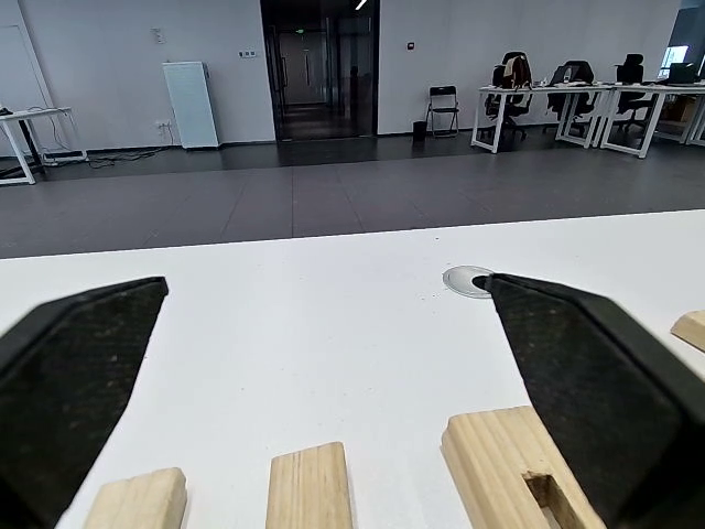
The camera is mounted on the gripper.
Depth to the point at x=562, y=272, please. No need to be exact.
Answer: About 15 inches
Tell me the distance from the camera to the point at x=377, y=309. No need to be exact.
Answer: About 12 inches
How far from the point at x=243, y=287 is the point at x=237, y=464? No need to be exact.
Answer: About 8 inches
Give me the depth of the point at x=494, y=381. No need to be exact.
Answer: About 9 inches
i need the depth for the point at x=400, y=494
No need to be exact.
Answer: About 7 inches
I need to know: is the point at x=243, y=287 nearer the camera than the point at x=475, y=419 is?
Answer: Nope
